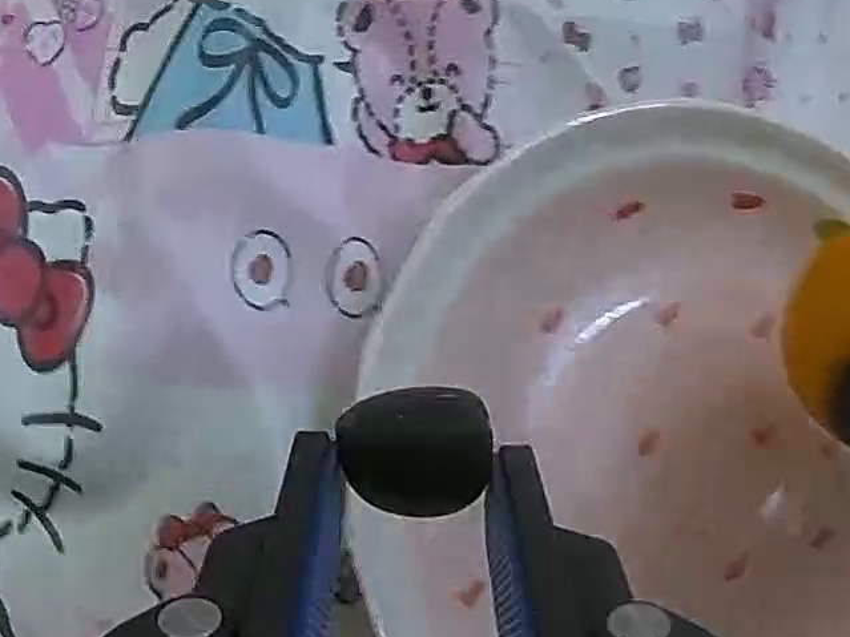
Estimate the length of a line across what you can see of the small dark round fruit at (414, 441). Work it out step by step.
True size ≈ 1.9 cm
Edges: (406, 388), (426, 518)
Size in the image = √((426 − 406)² + (518 − 388)²) = 132 px
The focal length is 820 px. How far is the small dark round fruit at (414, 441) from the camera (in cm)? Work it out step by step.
Depth = focal length × true size ÷ size in the image = 820 × 1.9 ÷ 132 = 11.8 cm
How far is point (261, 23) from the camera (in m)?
0.20
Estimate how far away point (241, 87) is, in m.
0.20
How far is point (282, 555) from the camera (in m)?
0.09
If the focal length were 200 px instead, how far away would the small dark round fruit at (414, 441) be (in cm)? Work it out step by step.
Depth = focal length × true size ÷ size in the image = 200 × 1.9 ÷ 132 = 2.9 cm
